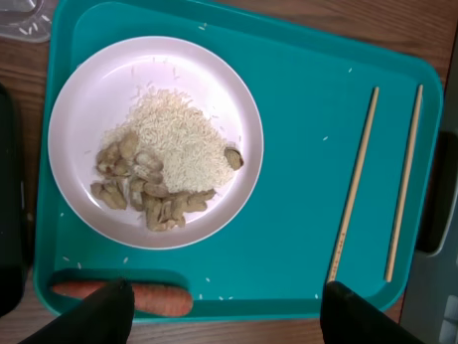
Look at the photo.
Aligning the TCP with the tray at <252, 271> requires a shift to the right.
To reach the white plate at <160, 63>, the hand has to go left.
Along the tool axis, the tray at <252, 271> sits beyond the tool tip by twenty centimetres.
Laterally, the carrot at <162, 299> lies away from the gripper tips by six centimetres to the left.
